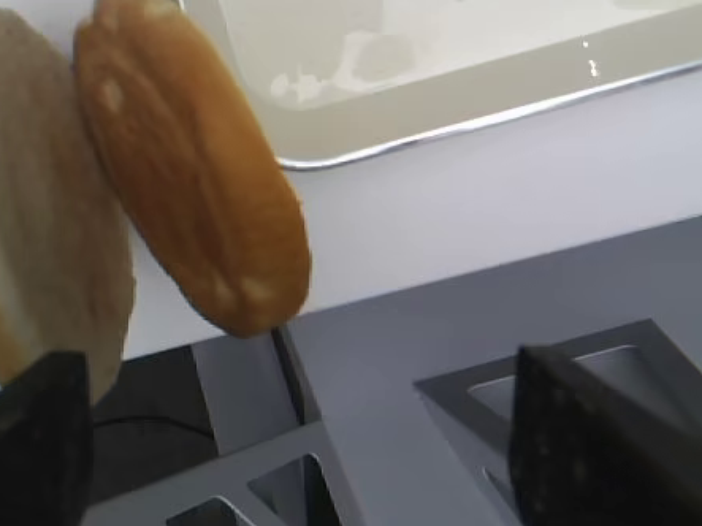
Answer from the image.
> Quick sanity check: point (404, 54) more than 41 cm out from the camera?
nope
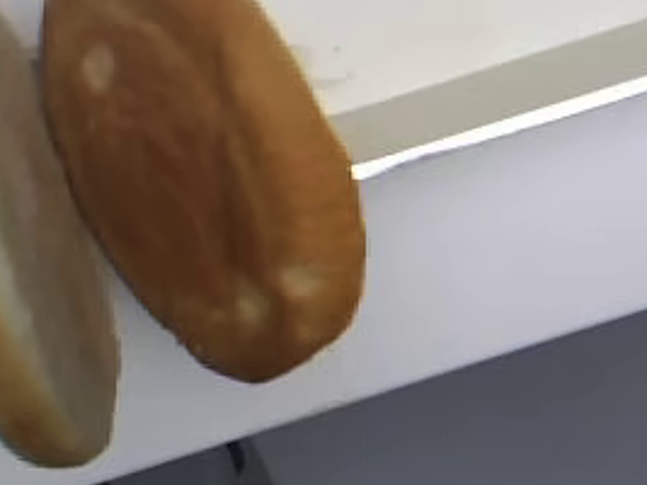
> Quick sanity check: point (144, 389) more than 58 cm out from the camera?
nope
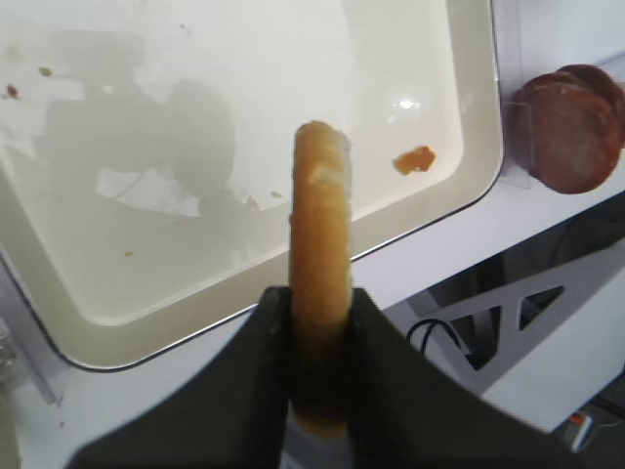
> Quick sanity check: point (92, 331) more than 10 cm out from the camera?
yep
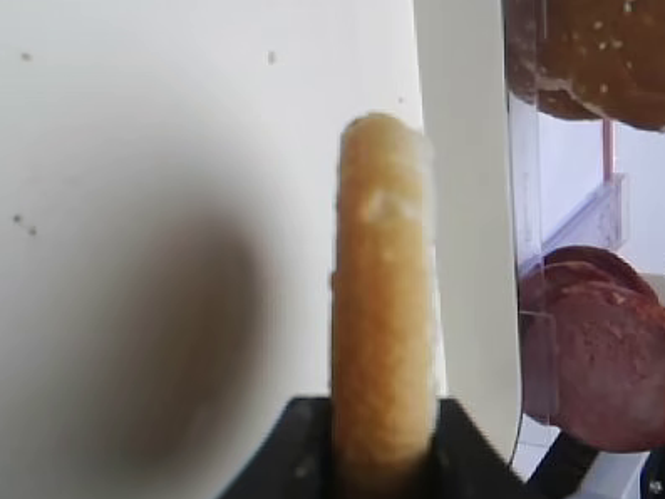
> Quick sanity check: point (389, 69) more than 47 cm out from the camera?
nope
